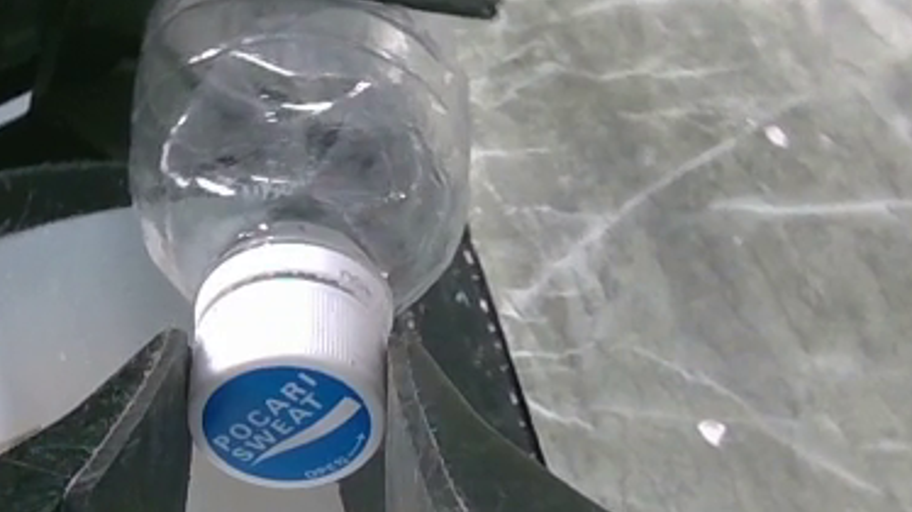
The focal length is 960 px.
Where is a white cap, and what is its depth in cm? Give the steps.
Position in the image: (291, 315)
Edges: (281, 487), (298, 241)
Size in pixels = sqrt((298 - 281)^2 + (487 - 241)^2) = 247 px
Physical size ≈ 3.6 cm
Distance from the camera = focal length * physical size / size in pixels = 960 * 3.6 / 247 = 14.0 cm
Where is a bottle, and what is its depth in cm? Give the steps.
Position in the image: (296, 115)
Edges: (138, 207), (442, 268)
Size in pixels = sqrt((442 - 138)^2 + (268 - 207)^2) = 310 px
Physical size ≈ 5.8 cm
Distance from the camera = focal length * physical size / size in pixels = 960 * 5.8 / 310 = 18.0 cm
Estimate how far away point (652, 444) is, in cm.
35.7
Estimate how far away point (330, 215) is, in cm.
16.4
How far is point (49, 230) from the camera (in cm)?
69.3
